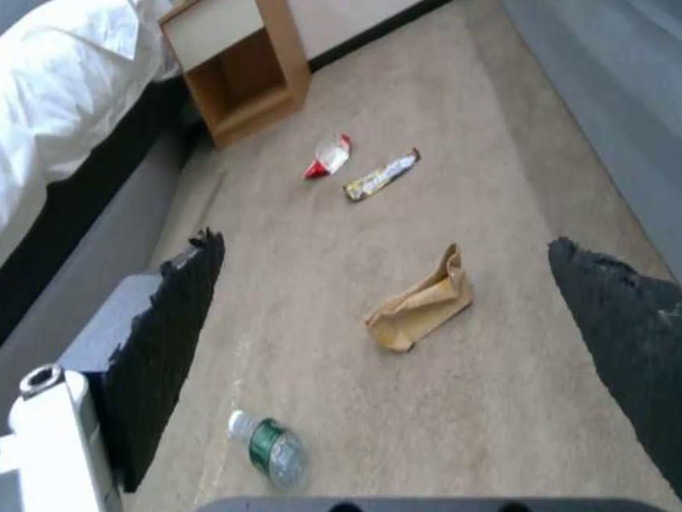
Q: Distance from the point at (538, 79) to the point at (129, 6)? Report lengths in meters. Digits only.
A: 1.232
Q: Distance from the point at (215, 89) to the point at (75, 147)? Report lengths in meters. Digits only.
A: 0.768
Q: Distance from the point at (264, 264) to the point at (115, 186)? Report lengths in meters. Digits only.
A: 0.607
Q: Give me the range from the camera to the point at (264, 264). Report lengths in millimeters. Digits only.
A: 990
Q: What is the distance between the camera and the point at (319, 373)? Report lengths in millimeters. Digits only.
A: 695
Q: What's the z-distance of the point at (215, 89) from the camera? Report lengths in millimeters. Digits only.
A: 1725
